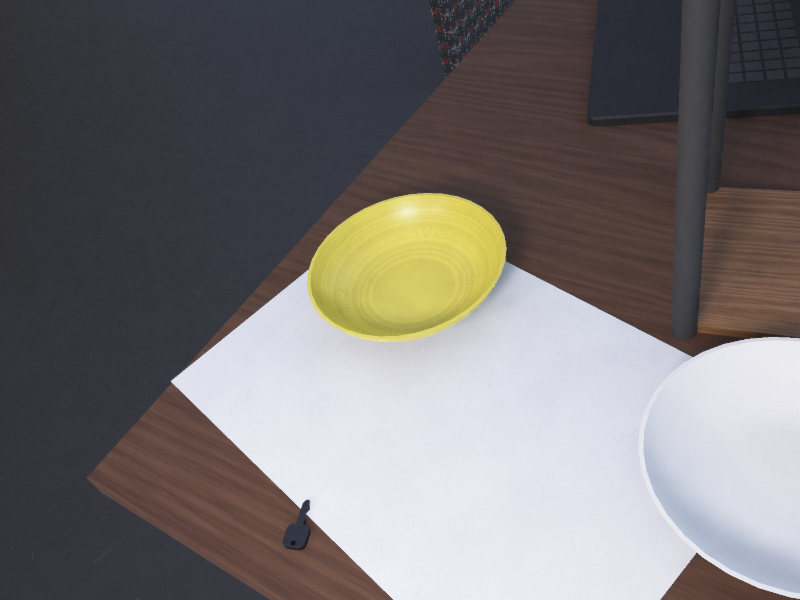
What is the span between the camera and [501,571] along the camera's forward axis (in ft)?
1.682

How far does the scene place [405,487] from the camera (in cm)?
57.2

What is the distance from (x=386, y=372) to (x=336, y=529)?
0.467 feet

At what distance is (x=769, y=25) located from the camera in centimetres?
83.8

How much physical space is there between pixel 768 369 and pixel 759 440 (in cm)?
5.1

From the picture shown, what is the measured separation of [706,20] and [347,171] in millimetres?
1795

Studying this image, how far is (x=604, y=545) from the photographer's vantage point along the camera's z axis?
508 mm

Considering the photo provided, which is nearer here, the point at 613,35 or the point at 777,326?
the point at 777,326

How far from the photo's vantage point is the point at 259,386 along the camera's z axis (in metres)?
0.672

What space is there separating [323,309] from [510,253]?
18.1cm

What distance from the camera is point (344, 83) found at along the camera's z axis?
249.6cm

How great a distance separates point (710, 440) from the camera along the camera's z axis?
53.5cm

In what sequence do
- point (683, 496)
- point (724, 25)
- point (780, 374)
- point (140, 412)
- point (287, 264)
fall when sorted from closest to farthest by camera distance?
1. point (683, 496)
2. point (780, 374)
3. point (724, 25)
4. point (287, 264)
5. point (140, 412)

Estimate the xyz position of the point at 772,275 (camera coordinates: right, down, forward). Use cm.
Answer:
(29.8, -2.0, 61.6)

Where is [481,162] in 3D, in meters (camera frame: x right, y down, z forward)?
(0.086, -0.145, 0.814)

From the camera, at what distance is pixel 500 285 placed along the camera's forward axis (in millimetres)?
687

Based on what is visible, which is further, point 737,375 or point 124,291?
point 124,291

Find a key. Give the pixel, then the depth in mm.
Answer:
[298,530], 564 mm
